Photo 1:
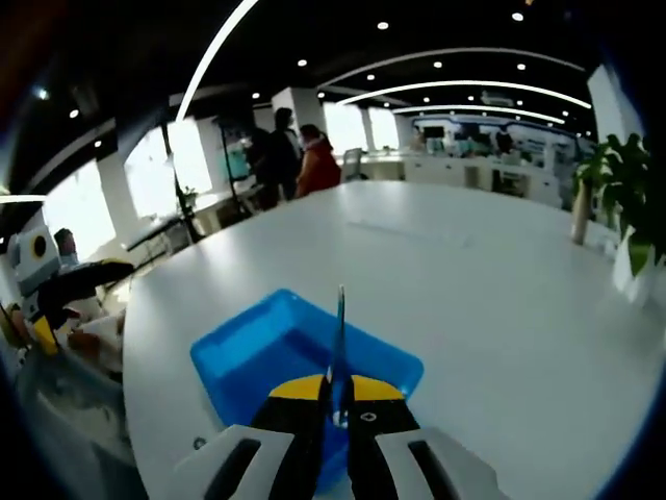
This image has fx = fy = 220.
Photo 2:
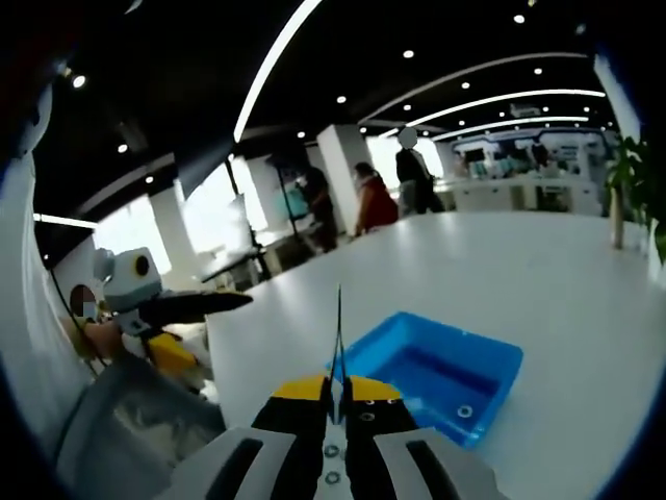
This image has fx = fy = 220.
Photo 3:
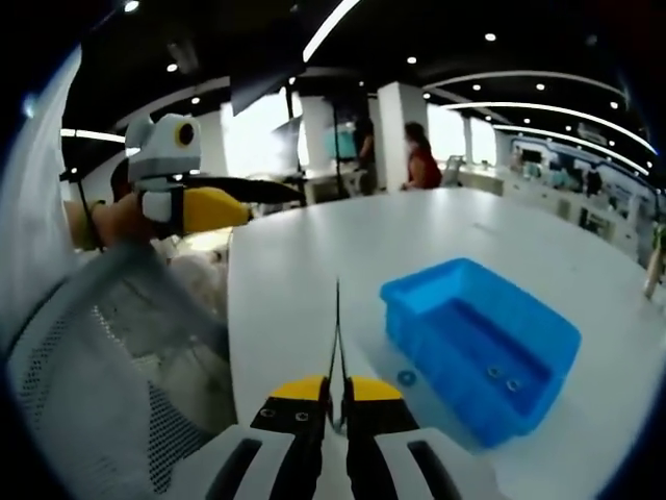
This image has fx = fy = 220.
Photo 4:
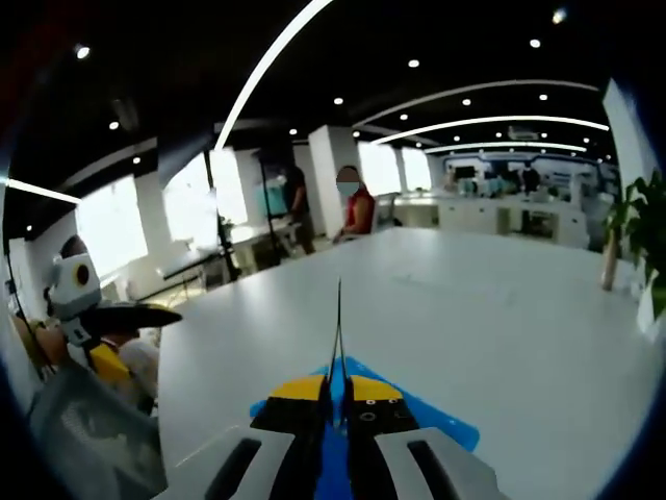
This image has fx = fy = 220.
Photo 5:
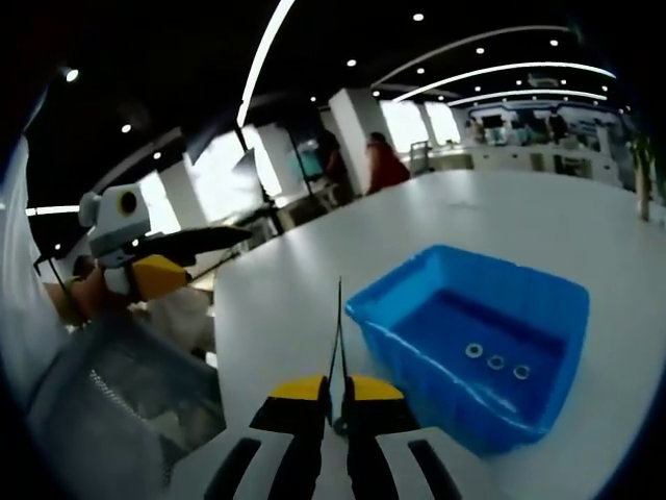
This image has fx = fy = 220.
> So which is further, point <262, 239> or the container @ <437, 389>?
Point <262, 239>
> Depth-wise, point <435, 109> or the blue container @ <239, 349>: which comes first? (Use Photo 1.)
The blue container @ <239, 349>
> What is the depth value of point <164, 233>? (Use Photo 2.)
3193 mm
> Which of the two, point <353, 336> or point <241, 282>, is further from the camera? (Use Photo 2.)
Point <241, 282>
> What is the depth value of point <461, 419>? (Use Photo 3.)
116 mm
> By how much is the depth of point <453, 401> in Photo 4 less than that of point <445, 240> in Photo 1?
209 mm
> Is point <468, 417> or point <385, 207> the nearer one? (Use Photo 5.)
Point <468, 417>
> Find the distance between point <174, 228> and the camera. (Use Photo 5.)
3299 mm
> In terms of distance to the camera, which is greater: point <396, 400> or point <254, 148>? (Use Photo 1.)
Point <254, 148>
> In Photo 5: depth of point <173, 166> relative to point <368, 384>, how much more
2894 mm
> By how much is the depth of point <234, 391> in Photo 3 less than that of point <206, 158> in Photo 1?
3100 mm
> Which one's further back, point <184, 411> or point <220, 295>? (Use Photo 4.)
Point <220, 295>
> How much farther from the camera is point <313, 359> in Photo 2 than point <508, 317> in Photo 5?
168 mm
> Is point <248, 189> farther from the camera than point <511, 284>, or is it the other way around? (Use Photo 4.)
Point <248, 189>
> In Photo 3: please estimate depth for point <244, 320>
254 mm
